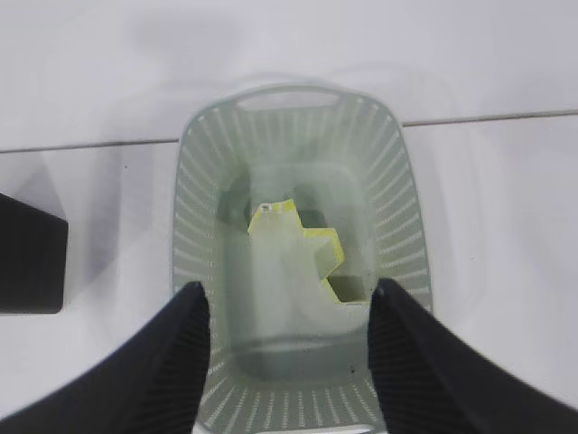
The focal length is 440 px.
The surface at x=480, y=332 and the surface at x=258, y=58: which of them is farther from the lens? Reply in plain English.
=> That's the surface at x=258, y=58.
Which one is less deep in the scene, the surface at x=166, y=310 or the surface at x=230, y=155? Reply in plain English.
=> It's the surface at x=166, y=310.
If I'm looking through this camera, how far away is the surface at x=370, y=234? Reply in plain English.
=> Around 0.363 metres.
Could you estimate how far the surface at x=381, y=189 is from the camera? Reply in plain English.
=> Estimated at 0.344 metres.
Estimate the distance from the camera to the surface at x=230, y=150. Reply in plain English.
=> Looks like 0.351 metres.
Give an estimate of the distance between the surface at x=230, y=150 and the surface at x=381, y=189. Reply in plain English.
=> It's about 0.122 metres.
